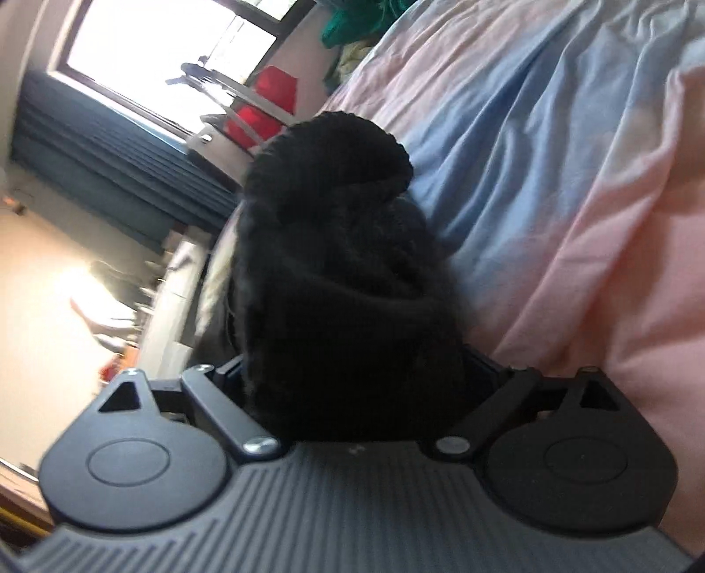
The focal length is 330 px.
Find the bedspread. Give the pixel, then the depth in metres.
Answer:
(573, 176), 0.130 metres

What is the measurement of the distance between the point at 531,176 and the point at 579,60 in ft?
0.351

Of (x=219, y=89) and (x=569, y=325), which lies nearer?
(x=569, y=325)

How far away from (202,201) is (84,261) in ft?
2.925

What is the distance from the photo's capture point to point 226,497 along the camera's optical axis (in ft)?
0.135

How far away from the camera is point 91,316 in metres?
1.342

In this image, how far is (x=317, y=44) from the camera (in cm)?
138.9

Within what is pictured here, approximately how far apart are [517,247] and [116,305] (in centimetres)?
205.1

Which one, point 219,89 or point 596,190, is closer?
point 596,190

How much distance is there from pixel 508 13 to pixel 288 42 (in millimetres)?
1552

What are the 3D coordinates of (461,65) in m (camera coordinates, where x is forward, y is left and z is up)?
(0.285, -0.110, 0.225)

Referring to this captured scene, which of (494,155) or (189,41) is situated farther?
(189,41)

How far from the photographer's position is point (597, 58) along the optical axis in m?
0.133

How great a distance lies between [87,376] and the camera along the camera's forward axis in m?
1.185

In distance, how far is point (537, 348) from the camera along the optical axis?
11.2 cm

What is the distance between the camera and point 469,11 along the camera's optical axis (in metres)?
0.326

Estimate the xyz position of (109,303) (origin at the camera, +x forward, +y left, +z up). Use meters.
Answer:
(1.504, 1.451, -0.153)

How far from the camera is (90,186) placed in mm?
1599
